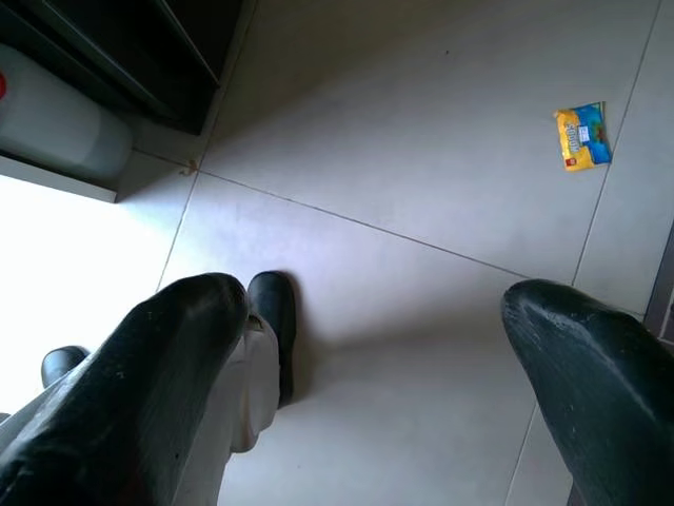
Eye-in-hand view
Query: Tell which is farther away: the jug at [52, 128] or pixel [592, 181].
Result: Pixel [592, 181]
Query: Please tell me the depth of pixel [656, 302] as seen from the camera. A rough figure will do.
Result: 61 cm
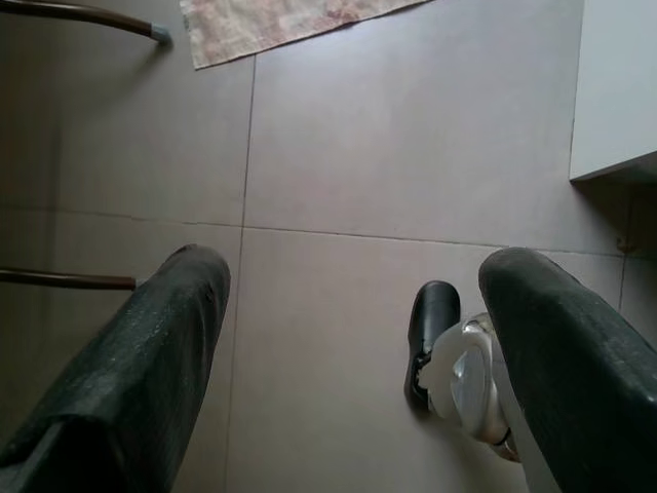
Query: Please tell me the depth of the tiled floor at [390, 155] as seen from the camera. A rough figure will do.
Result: 64 cm
